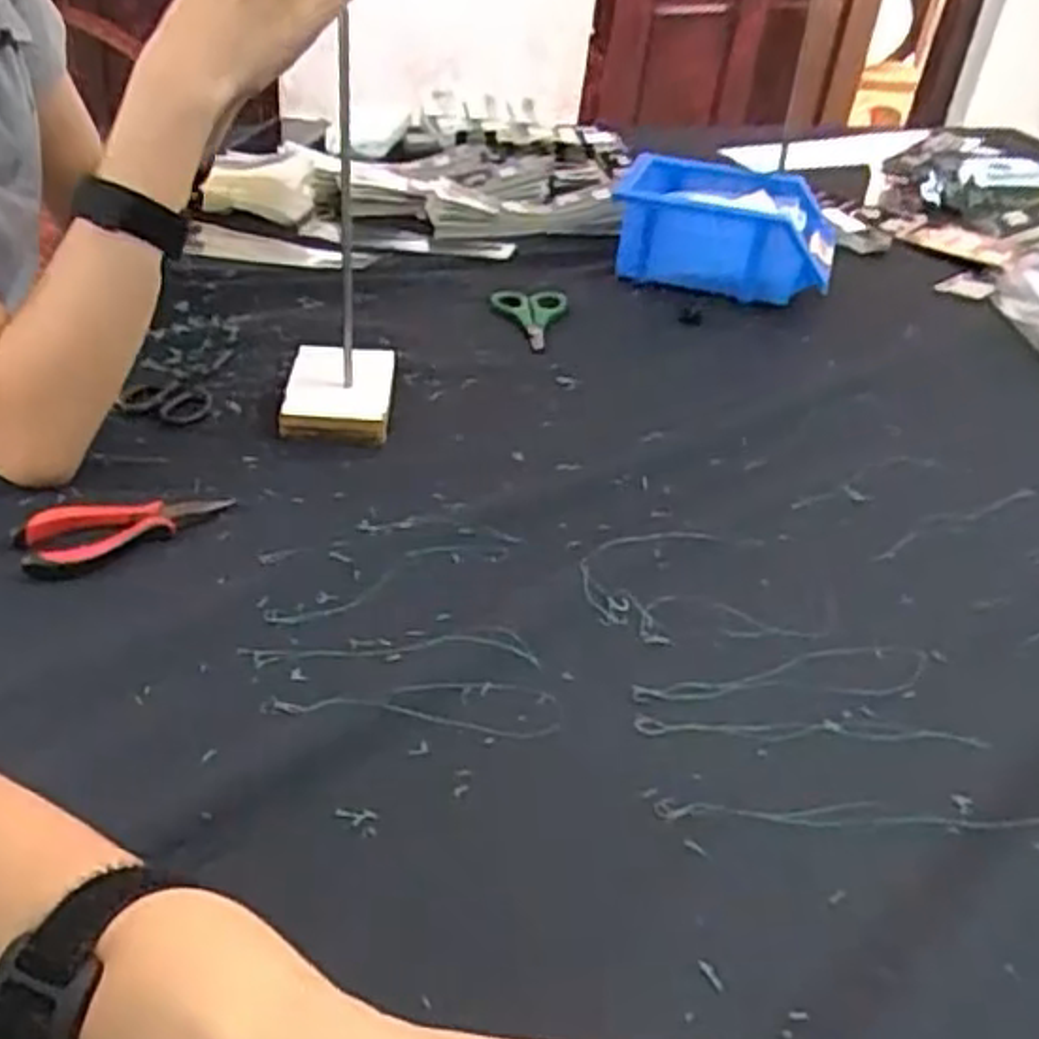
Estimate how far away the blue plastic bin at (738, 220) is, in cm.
93.2
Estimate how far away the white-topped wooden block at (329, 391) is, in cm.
72.1
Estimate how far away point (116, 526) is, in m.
0.587
